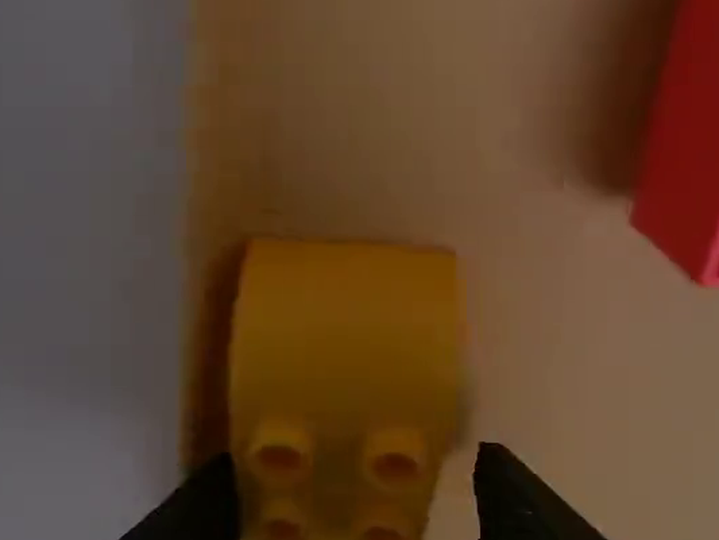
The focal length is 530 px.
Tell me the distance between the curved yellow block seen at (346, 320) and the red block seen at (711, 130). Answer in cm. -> My estimate is 5.1 cm.
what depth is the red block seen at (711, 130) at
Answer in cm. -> The camera is 6.0 cm from the red block seen at (711, 130).
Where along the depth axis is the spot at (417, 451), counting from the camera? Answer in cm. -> Looks like 7.8 cm.
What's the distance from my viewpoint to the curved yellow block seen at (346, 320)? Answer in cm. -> Close to 7.7 cm.
